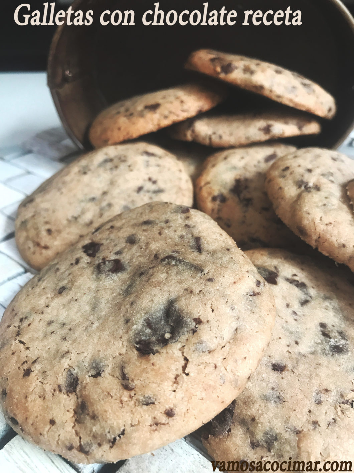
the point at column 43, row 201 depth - 8.3 in
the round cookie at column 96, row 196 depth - 8.1 in
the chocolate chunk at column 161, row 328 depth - 5.5 in
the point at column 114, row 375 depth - 5.4 in
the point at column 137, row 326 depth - 5.5 in
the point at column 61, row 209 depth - 8.1 in
